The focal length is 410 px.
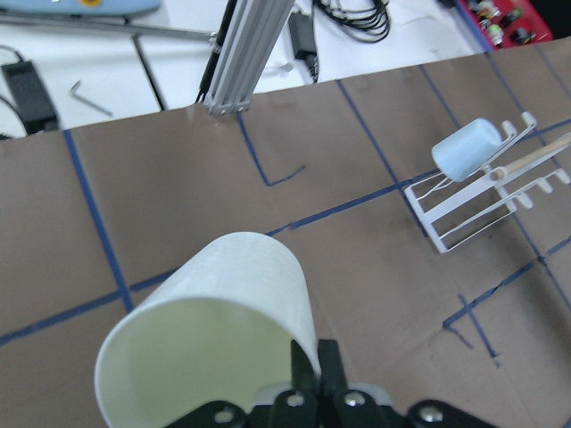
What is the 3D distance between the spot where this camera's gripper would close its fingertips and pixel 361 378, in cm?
45.7

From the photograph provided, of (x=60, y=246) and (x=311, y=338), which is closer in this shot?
(x=311, y=338)

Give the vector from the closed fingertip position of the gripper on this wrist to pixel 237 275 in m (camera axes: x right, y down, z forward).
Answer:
(-0.033, -0.032, 0.012)

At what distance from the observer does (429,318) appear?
25.94 inches

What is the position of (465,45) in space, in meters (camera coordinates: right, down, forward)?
(0.494, -0.473, 1.150)

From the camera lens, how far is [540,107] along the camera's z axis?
103.2cm

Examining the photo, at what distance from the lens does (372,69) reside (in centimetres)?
97.2

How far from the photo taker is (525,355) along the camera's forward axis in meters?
0.70

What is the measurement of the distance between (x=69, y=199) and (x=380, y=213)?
47.4cm

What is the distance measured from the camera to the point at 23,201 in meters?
0.51

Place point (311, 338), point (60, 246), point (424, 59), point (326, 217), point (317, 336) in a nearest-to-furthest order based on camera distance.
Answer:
point (311, 338), point (60, 246), point (317, 336), point (326, 217), point (424, 59)

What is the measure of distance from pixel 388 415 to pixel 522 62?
1.23m

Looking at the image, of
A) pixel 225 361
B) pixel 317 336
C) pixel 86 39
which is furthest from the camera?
pixel 86 39

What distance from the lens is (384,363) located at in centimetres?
59.8

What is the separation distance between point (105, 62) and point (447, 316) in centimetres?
71.8

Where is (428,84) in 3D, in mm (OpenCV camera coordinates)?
(306, -286, 898)

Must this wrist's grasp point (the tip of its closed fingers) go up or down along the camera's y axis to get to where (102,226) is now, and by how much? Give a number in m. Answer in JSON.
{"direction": "up", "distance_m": 0.044}

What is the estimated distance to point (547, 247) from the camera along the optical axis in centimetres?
83.6

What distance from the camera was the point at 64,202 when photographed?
20.59 inches

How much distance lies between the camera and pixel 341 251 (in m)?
0.65

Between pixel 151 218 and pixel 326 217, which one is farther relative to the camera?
pixel 326 217

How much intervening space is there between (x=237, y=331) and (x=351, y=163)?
0.55m

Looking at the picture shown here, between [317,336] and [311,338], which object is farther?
[317,336]

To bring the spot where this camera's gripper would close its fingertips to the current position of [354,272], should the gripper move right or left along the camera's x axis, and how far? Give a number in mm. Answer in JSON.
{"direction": "right", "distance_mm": 91}

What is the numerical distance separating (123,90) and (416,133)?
0.55 meters

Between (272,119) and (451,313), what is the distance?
43.9 centimetres

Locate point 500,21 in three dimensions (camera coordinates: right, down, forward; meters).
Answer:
(0.632, -0.578, 1.227)
